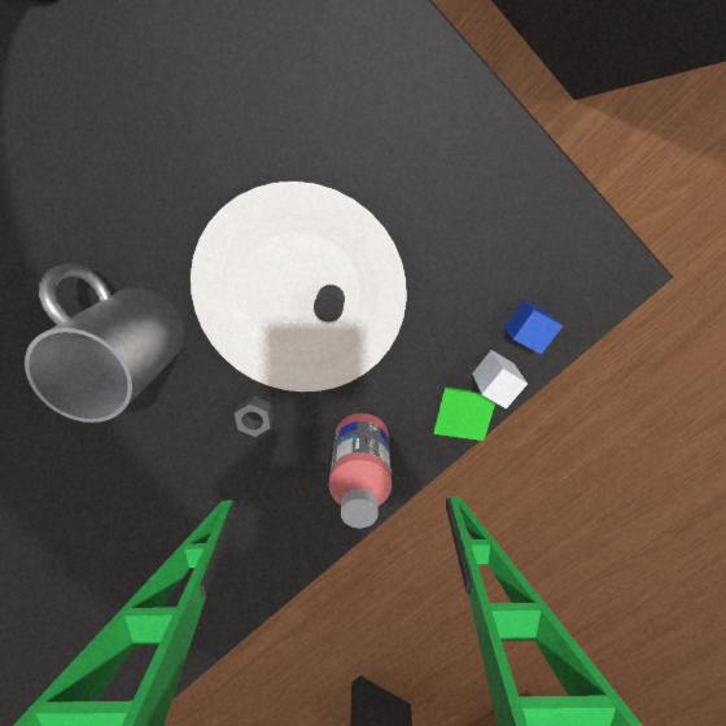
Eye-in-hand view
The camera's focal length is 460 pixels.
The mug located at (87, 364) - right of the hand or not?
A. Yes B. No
B

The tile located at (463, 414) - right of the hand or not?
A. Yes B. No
A

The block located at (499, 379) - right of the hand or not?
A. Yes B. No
A

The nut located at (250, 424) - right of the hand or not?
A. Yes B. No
B

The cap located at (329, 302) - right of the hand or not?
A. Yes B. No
B

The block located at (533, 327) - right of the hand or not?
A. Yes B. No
A

